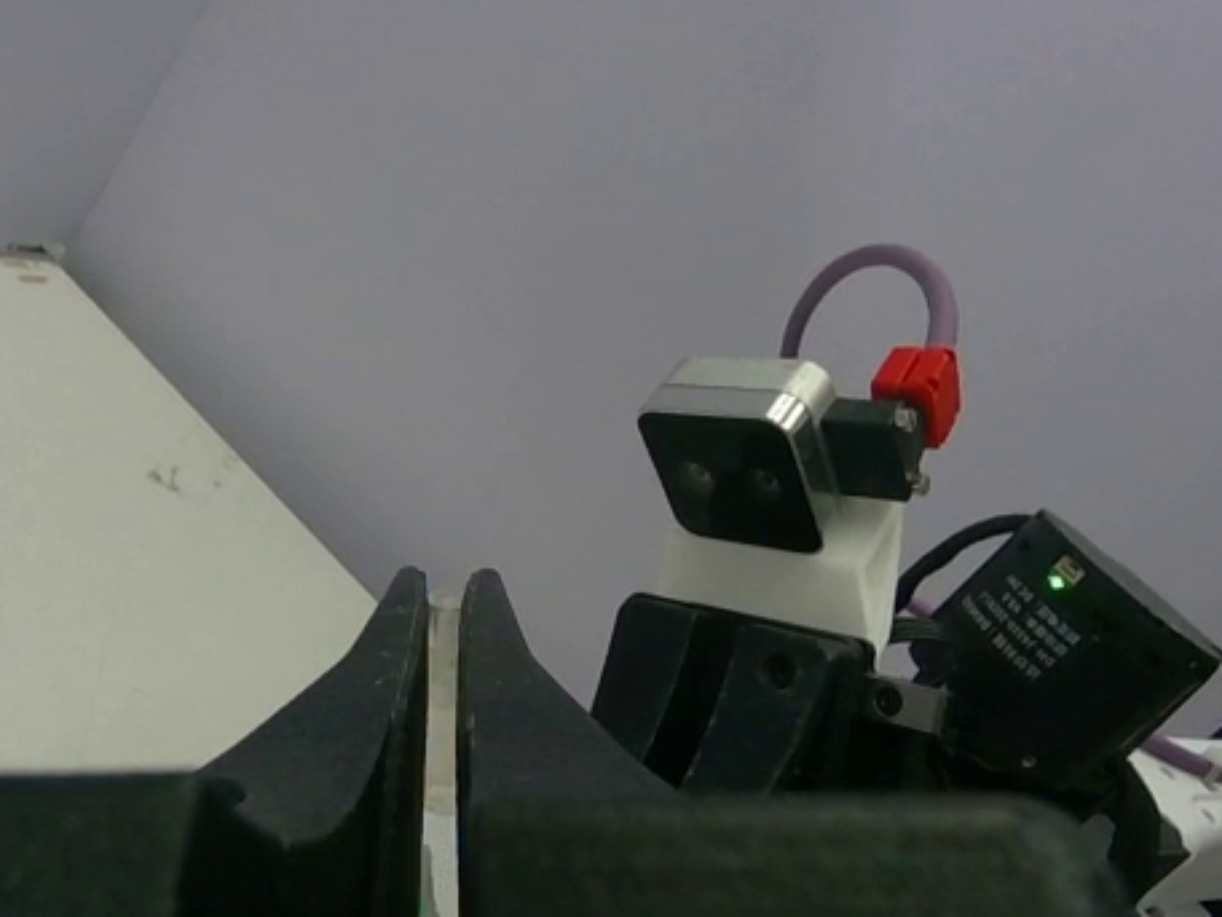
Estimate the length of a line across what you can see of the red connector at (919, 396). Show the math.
Physical size ≈ 2.1 cm
Endpoints: (872, 396), (960, 396)
Size in the image = 960 − 872 = 88 px
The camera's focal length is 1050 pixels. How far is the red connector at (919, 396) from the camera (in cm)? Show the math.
Distance = focal length × physical size / size in the image = 1050 × 2.1 / 88 = 25.1 cm
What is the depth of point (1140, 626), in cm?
25.6
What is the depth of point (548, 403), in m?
0.774
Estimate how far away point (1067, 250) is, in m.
0.633
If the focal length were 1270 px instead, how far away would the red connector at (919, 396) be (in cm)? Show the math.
Distance = focal length × physical size / size in the image = 1270 × 2.1 / 88 = 30.3 cm
